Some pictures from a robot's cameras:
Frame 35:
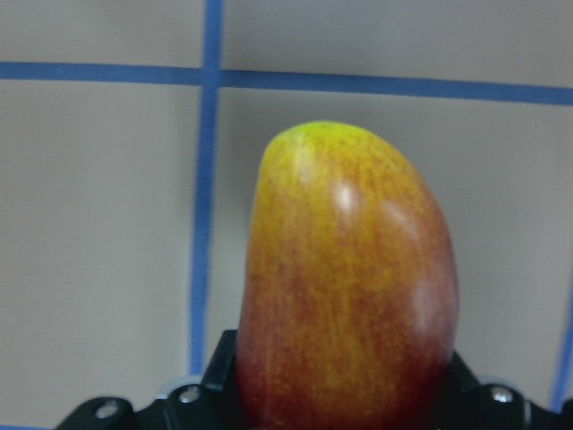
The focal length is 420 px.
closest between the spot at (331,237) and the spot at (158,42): spot at (331,237)
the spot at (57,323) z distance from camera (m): 0.251
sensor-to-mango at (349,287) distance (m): 0.116
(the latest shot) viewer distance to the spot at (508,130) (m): 0.233
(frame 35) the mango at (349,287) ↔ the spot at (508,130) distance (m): 0.171
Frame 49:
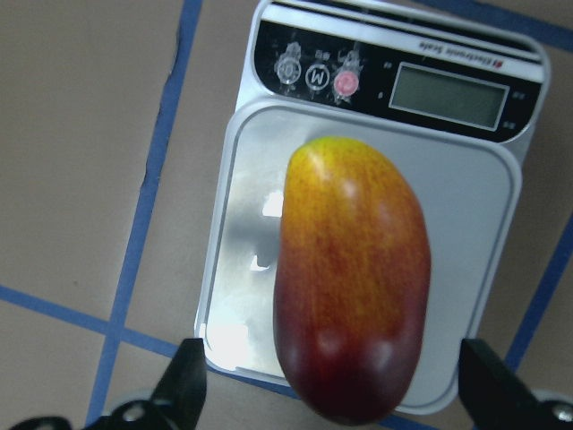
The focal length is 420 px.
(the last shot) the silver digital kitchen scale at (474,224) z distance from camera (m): 0.208
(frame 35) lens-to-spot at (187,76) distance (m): 0.225
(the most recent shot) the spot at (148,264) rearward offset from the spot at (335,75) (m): 0.044
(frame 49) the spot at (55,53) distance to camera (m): 0.214
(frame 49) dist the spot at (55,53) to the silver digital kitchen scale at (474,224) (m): 0.230
